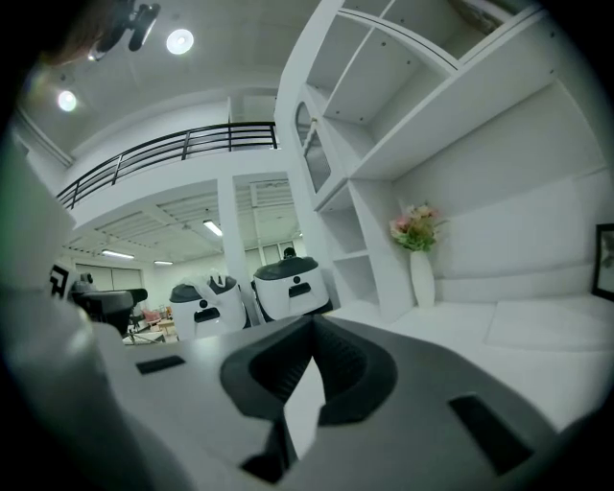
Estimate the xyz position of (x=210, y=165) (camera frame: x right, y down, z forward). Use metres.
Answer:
(-1.396, -1.090, 1.608)

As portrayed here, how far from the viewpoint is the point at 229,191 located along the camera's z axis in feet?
5.488

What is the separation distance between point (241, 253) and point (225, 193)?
82.1 centimetres

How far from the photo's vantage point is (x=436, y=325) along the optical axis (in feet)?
0.968

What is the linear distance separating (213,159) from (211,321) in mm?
2034

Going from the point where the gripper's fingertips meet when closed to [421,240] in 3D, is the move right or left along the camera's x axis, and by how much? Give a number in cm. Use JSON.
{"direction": "right", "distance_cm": 34.4}

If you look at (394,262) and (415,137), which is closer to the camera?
(415,137)

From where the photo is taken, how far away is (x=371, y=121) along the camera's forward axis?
52.3 cm

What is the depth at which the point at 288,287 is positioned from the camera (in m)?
0.970

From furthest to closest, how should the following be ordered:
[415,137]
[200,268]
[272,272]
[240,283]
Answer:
[200,268] > [240,283] > [272,272] > [415,137]

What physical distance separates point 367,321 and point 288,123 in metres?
2.141

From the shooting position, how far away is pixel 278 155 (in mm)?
1971

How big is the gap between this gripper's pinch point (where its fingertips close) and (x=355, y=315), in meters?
0.529

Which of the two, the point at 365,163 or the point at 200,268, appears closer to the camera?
the point at 365,163

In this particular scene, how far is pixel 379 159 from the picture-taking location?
362 millimetres

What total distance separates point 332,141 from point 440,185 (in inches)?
16.04

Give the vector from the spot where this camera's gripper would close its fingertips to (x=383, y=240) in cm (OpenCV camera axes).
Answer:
(24.2, -6.7, 34.0)

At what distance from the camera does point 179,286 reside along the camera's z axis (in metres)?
0.737

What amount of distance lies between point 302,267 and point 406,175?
0.850 meters

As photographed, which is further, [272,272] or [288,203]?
[288,203]

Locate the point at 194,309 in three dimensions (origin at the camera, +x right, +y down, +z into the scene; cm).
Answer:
(-73.9, 40.9, 71.6)

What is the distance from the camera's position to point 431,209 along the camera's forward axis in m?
0.409

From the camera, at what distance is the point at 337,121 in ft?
1.630

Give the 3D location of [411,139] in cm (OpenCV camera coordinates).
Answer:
(25.3, -26.8, 27.7)

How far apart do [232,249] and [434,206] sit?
5.949 ft

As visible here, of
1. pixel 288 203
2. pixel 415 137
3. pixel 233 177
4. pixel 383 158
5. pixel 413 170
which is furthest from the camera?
pixel 288 203

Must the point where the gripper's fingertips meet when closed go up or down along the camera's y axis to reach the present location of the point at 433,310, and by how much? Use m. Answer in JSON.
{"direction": "down", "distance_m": 0.165}
